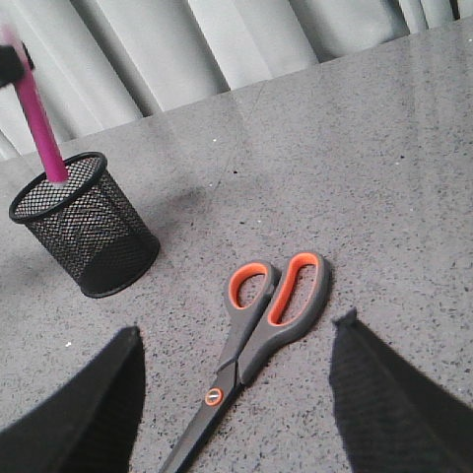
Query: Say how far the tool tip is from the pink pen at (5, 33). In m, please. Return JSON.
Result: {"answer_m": 0.320}
